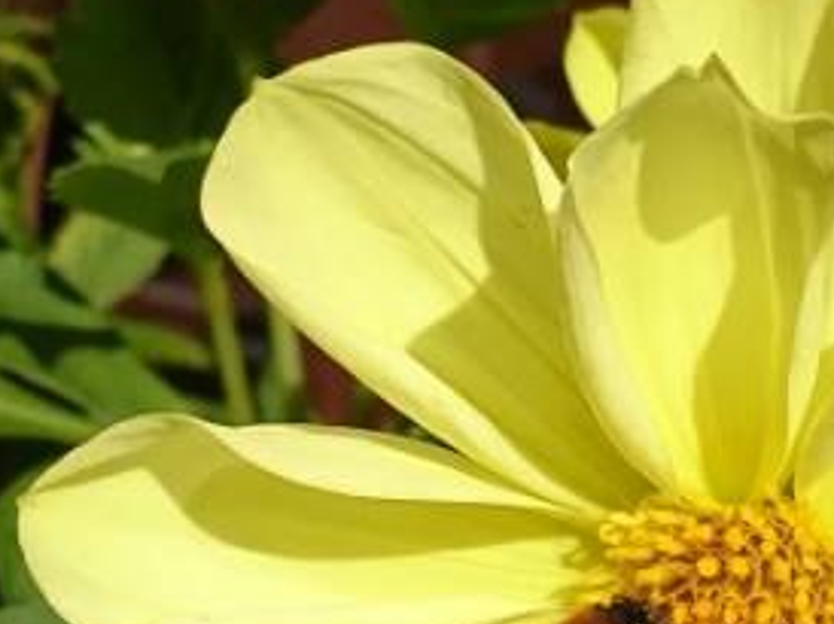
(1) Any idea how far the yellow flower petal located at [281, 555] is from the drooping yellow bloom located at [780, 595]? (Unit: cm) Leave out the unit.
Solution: 3.2
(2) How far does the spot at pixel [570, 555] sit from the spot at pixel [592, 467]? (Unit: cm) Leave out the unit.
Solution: 0.8
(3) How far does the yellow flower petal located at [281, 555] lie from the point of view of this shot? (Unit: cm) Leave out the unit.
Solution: 22.4
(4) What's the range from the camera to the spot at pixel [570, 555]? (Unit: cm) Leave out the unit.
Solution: 23.4
